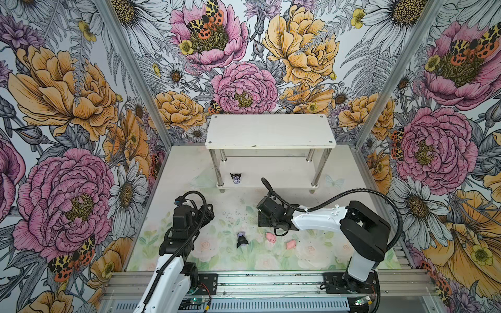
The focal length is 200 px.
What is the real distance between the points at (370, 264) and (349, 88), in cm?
81.3
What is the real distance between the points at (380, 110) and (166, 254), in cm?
117.1
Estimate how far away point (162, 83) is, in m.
0.960
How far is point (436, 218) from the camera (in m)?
0.752
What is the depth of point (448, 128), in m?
0.704
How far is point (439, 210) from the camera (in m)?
0.741
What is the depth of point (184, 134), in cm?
120.9
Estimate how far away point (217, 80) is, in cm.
95.3
